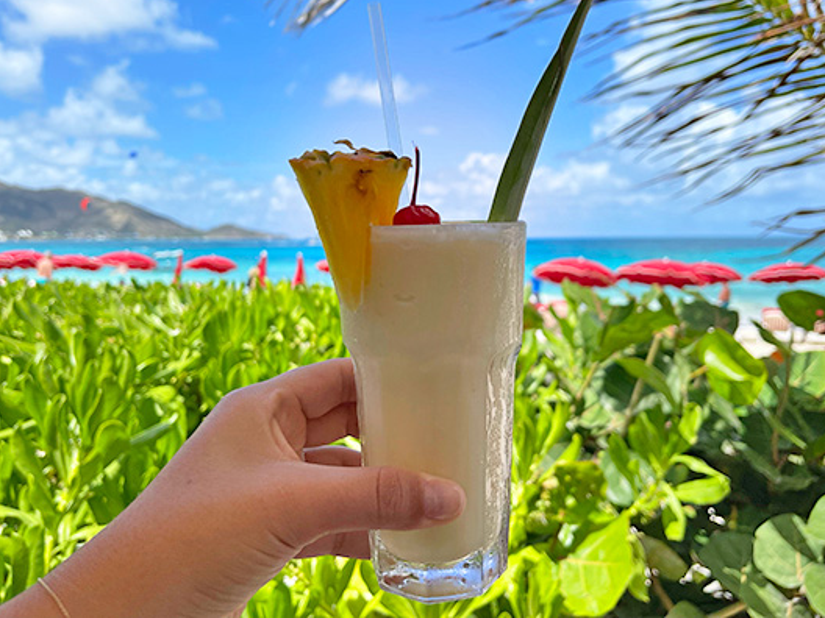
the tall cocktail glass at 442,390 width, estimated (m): 0.06
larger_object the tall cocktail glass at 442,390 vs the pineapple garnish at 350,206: tall cocktail glass
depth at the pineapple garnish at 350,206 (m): 0.42
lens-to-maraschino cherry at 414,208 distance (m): 0.45
